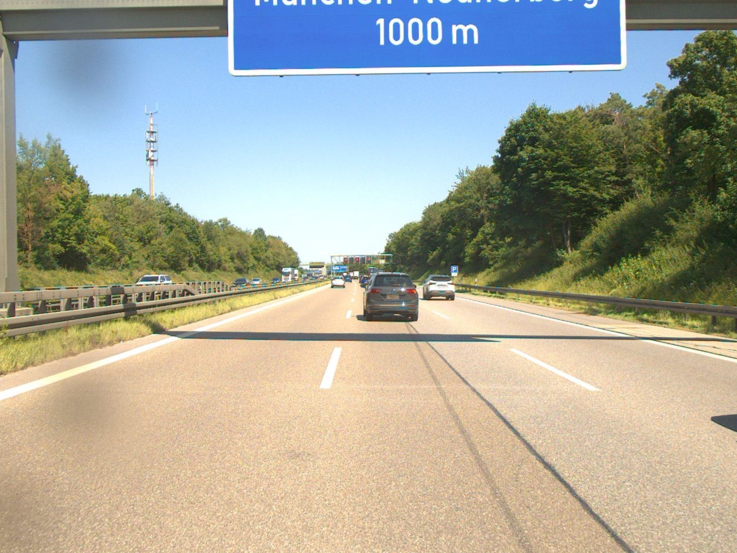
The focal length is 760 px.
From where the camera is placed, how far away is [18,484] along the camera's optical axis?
18.1 ft

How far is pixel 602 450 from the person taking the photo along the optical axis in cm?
688

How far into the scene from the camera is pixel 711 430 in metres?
7.76

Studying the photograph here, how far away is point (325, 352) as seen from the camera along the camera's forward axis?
605 inches

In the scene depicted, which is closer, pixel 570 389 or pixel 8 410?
pixel 8 410

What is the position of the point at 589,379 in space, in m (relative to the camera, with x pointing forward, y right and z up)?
(11.65, 3.37, -1.49)

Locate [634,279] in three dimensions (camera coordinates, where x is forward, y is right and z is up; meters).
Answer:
(42.24, 14.65, -0.15)

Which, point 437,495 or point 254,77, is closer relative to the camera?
point 437,495

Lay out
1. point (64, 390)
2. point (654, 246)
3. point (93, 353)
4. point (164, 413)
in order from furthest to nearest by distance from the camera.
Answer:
point (654, 246) > point (93, 353) > point (64, 390) > point (164, 413)

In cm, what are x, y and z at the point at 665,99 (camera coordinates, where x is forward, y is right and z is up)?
(4542, 1762, 1004)

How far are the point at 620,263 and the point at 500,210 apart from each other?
997 inches

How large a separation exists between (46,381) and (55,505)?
6095mm

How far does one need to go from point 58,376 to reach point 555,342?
11411 millimetres

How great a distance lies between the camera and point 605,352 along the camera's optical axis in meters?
15.9

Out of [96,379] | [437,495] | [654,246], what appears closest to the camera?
[437,495]

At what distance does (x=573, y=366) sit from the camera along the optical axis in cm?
1328

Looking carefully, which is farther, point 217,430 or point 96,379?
point 96,379

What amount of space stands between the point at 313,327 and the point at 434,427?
15088 mm

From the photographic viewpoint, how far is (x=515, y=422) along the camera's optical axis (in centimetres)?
819

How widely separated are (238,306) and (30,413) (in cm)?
2494

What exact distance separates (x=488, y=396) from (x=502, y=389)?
683mm

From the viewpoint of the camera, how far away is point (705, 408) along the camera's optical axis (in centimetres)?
907

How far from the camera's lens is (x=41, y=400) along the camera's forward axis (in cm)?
908
